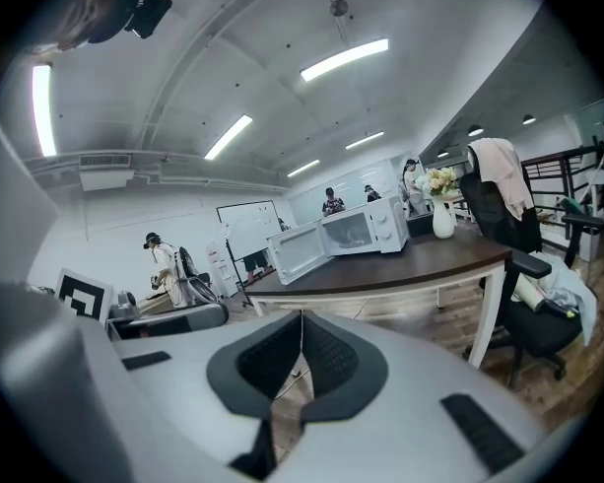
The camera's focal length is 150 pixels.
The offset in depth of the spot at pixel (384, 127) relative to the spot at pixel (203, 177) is 1.01 m.
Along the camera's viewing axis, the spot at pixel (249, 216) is 2.59 m out.
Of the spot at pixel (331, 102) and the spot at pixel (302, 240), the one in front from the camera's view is the spot at pixel (302, 240).
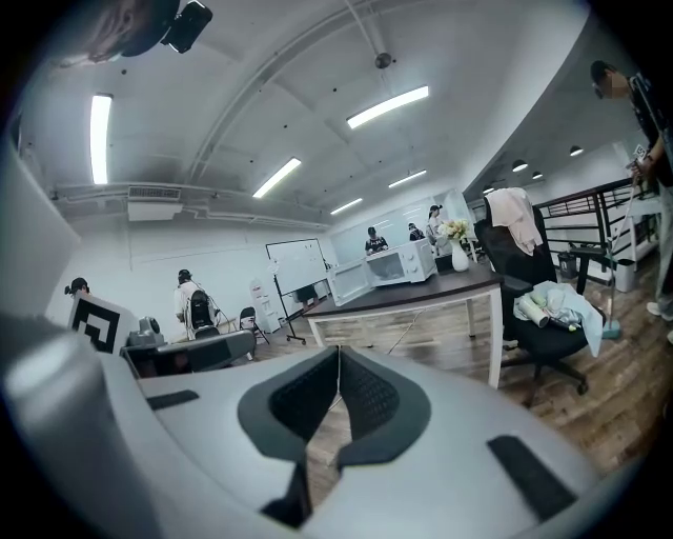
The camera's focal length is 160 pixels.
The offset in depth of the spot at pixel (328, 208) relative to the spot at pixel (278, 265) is 3.65 m.
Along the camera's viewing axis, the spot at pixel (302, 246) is 3.09 m out.
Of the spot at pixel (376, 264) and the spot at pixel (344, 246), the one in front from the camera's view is the spot at pixel (376, 264).
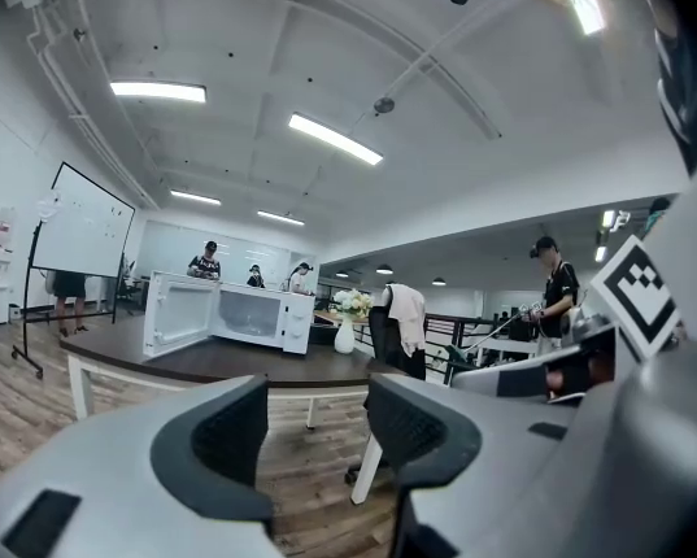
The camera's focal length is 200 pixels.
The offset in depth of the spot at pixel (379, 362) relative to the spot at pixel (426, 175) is -2.29 m.
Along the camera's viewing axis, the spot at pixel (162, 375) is 0.35 m out.
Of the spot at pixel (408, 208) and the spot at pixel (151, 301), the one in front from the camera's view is the spot at pixel (151, 301).
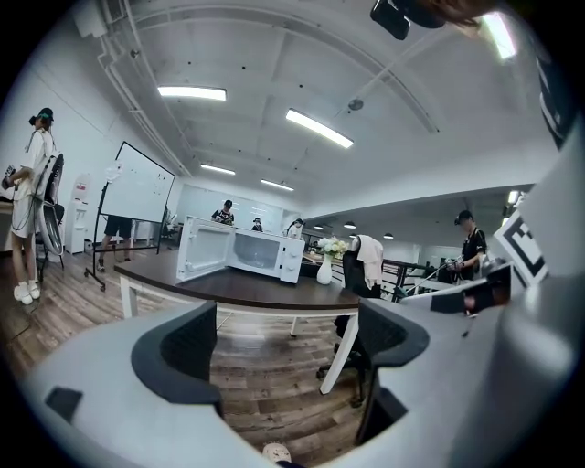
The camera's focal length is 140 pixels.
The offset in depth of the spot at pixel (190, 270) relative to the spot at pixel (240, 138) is -3.29 m.
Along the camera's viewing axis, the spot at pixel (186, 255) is 0.44 m out.
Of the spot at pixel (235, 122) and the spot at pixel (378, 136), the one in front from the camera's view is the spot at pixel (378, 136).
